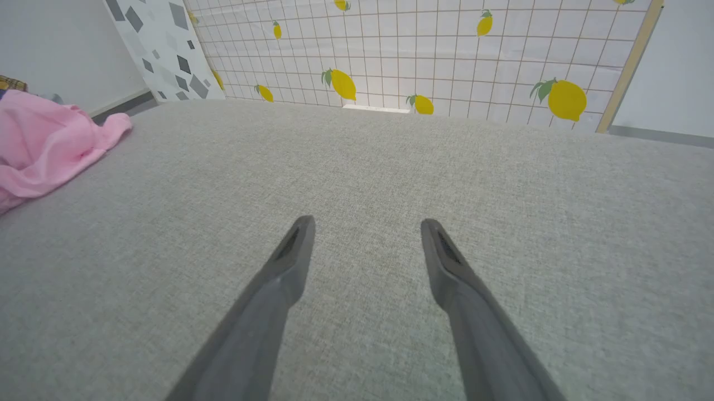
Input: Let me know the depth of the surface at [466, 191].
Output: 0.182 m.
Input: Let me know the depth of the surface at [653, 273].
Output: 0.123 m.
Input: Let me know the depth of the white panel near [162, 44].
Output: 1.086 m.
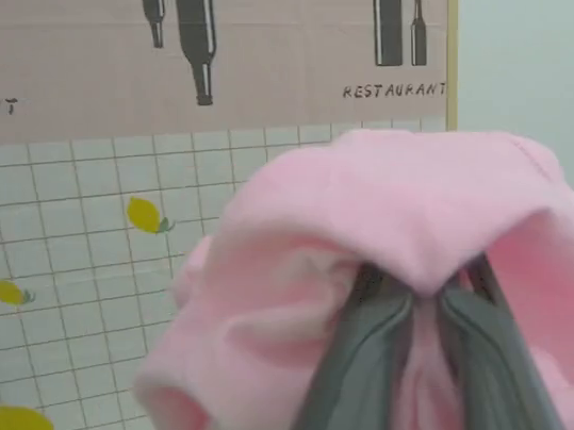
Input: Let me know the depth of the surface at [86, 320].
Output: 0.817 m.
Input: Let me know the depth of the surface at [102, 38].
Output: 0.715 m.
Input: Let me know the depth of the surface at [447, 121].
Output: 0.786 m.
